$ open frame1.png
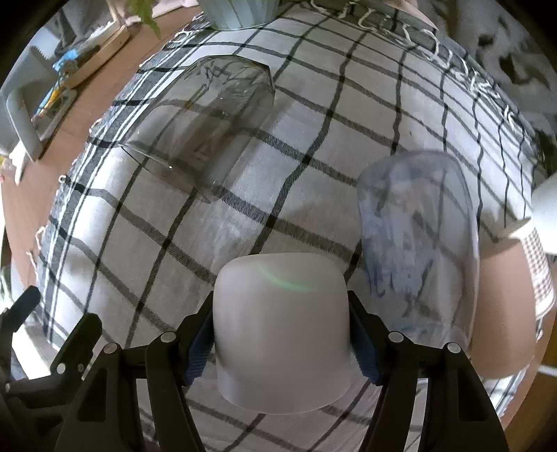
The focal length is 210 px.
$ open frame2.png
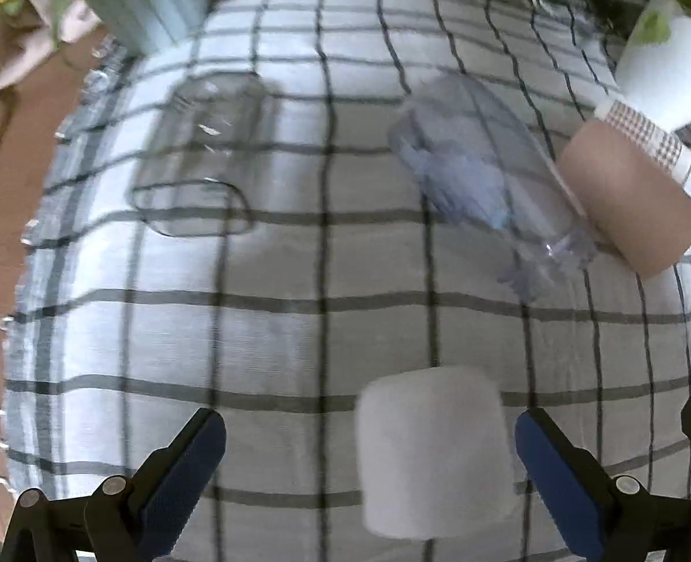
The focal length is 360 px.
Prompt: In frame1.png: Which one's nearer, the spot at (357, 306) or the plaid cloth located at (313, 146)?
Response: The spot at (357, 306).

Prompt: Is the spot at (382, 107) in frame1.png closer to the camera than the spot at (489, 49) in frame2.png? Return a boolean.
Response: True

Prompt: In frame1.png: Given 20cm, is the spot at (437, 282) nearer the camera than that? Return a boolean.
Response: True

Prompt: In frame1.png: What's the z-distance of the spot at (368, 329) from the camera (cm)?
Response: Approximately 7.7cm.

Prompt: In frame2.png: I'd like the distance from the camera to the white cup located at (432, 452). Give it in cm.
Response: Approximately 16.3cm.

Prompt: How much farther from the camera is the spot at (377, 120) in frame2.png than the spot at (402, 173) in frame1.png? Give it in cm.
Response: 15.2cm.

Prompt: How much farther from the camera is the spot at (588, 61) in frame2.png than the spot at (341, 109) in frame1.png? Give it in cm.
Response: 13.6cm.

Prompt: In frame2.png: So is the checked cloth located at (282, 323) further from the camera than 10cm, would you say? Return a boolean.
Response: True

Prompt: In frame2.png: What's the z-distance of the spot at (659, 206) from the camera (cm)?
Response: Approximately 15.3cm.

